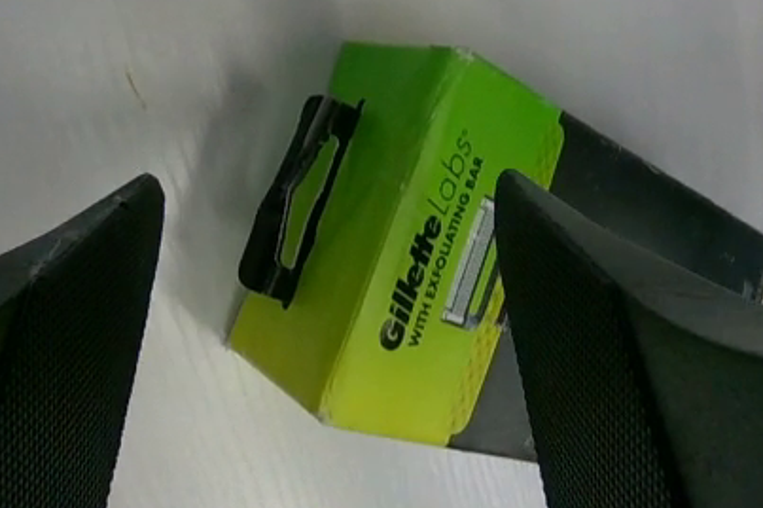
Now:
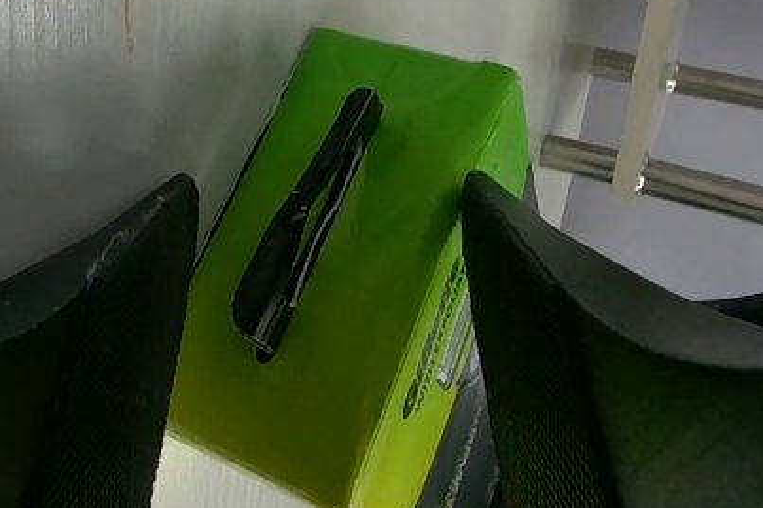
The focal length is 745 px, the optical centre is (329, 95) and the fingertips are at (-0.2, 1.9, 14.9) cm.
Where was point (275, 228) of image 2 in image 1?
[263, 212]
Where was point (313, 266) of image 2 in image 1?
[313, 235]
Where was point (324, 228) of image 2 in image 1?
[316, 206]
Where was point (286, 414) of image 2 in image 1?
[295, 345]
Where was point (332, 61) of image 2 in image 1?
[344, 69]
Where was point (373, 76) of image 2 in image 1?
[369, 76]
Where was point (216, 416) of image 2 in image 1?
[263, 348]
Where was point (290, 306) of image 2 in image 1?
[288, 267]
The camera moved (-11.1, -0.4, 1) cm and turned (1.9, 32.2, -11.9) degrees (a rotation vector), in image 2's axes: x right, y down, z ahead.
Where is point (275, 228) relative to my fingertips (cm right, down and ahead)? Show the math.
In image 1: (263, 212)
Lens distortion: small
With the camera's turn undone = (263, 212) rotated by (-1.9, -32.2, 11.9) degrees = (-273, 199)
Shift in x = -273 - 275 = -548 px
Pixels from centre = -273 - 329 = -602 px
Depth = (focal length · move right - pixels from centre · move ahead) / shift = (745 · (-11.1) - (-602) · 1) / (-548) = (-8269.5 - (-602)) / (-548) = -7667.5 / (-548) = 14.0 cm
Right of the camera = (x - centre x) · depth / focal length = (275 - 329) · 14.0 / 745 = -1.0 cm
Down from the camera = (y - centre y) · depth / focal length = (228 - 95) · 14.0 / 745 = 2.5 cm
From the fingertips = (right, down, depth) - fingertips = (-1.0, 2.5, 14.0) - (-0.2, 1.9, 14.9) = (-0.8, 0.6, -0.9) cm
Between the fingers? yes
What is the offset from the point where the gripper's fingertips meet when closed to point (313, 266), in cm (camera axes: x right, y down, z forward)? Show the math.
In image 1: (313, 235)
Lens distortion: small
With the camera's turn undone = (313, 235) rotated by (-1.9, -32.2, 11.9) degrees = (-203, 235)
Shift in x = -203 - 313 = -516 px
Pixels from centre = -203 - 329 = -532 px
Depth = (focal length · move right - pixels from centre · move ahead) / shift = (745 · (-11.1) - (-532) · 1) / (-516) = (-8269.5 - (-532)) / (-516) = -7737.5 / (-516) = 15.0 cm
Right of the camera = (x - centre x) · depth / focal length = (313 - 329) · 15.0 / 745 = -0.3 cm
Down from the camera = (y - centre y) · depth / focal length = (266 - 95) · 15.0 / 745 = 3.4 cm
From the fingertips = (right, down, depth) - fingertips = (-0.3, 3.4, 15.0) - (-0.2, 1.9, 14.9) = (-0.1, 1.5, 0.1) cm
Between the fingers? maybe
